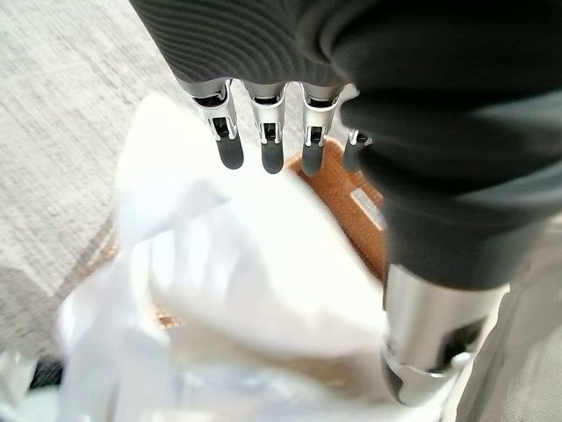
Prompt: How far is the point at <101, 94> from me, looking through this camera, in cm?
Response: roughly 53.3 cm

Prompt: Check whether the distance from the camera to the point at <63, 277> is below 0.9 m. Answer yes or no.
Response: yes

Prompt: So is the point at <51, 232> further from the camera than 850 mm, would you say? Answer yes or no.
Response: no

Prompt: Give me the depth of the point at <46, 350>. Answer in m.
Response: roughly 0.360 m

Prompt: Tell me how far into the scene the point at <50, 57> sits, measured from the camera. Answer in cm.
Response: roughly 51.8 cm

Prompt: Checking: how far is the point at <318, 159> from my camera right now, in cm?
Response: roughly 16.9 cm

